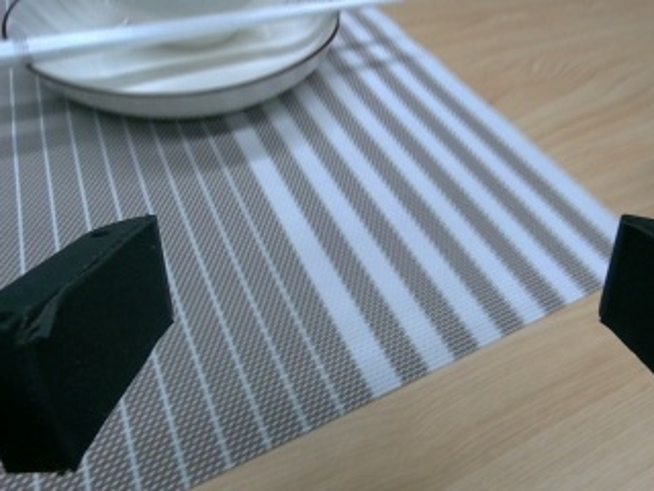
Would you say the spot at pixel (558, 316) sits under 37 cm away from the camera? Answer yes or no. Yes.
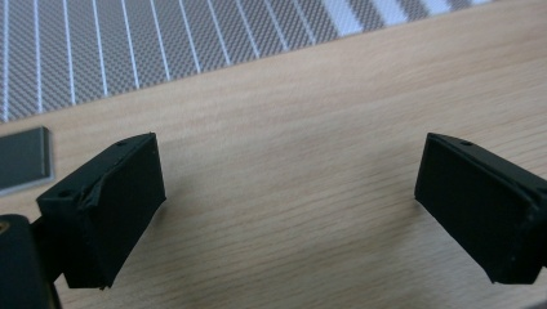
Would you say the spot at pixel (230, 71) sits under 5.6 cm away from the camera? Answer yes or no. No.
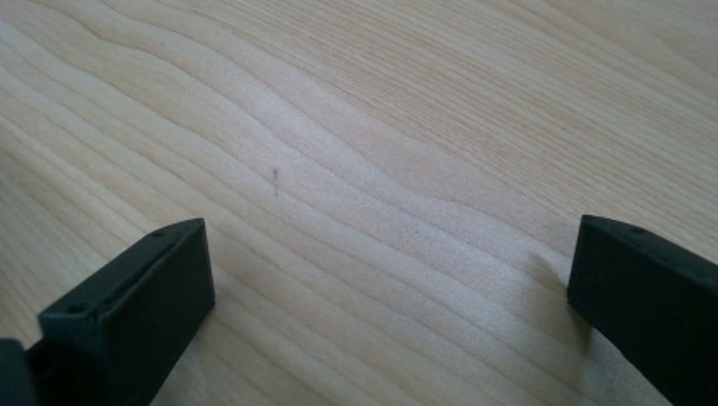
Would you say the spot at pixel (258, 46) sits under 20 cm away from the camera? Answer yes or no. Yes.
